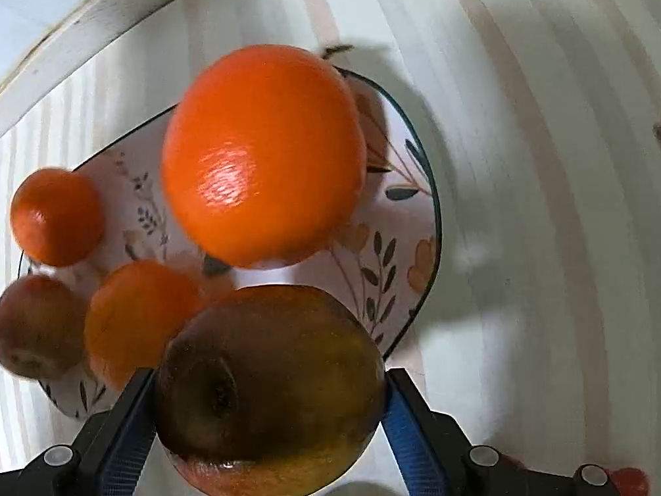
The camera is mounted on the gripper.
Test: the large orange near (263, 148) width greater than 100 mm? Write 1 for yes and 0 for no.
0

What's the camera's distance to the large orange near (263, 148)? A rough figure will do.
12 cm

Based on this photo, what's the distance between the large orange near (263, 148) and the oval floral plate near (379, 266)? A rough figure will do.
7 cm

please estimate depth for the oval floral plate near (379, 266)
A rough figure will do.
16 cm

